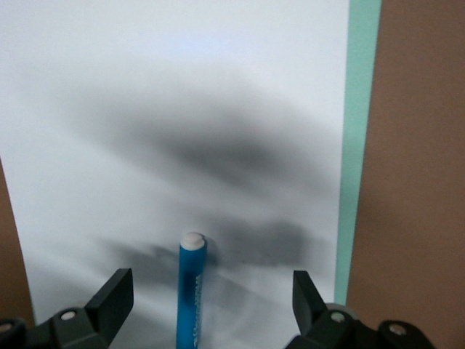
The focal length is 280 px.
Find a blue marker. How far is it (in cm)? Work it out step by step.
Position in the image: (191, 290)
Edge pixels: (178, 290), (201, 291)
Size in the image = sqrt((201 - 178)**2 + (291 - 290)**2) = 23 px
Physical size ~ 1.5 cm
Distance = focal length * physical size / size in the image = 280 * 1.5 / 23 = 18.3 cm
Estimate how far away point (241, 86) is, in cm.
16.0
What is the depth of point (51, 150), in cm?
17.1
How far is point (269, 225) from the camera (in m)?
0.180
